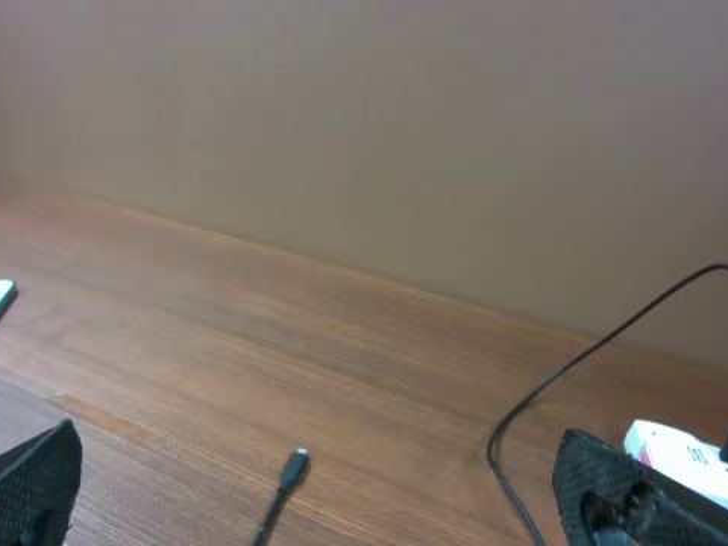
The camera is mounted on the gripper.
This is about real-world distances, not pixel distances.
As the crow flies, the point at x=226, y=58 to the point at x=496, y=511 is 578 mm.
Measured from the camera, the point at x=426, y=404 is 426 mm away.
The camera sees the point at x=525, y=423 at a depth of 427 mm.
